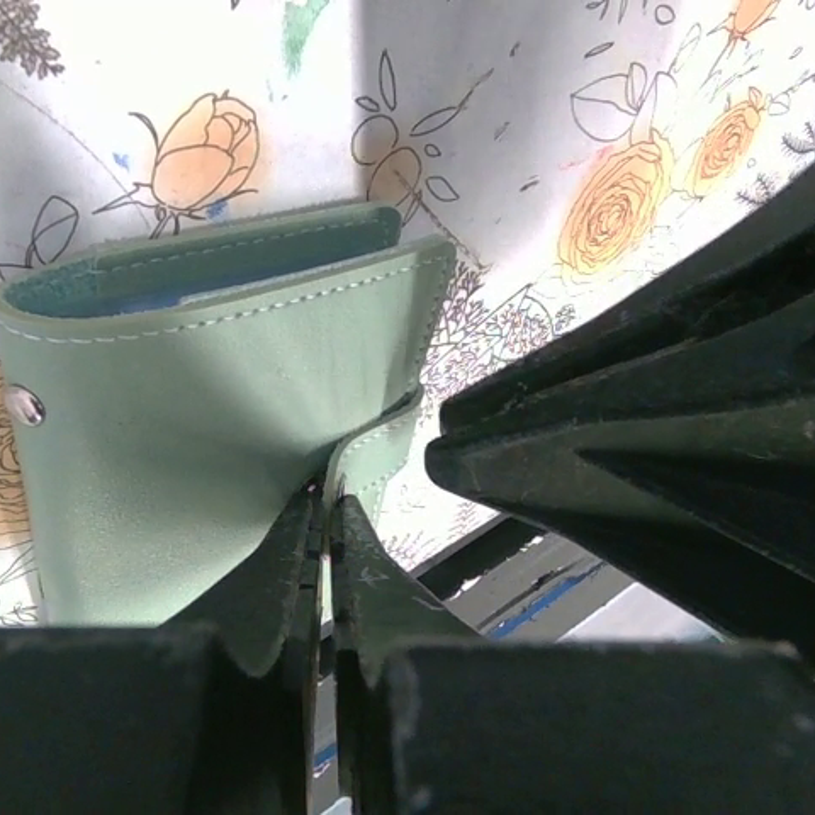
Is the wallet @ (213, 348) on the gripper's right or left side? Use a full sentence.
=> Compared with the jaws, the wallet @ (213, 348) is off to the left.
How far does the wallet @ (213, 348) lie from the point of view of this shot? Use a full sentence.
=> From the viewpoint of this photo, the wallet @ (213, 348) is 10.7cm away.
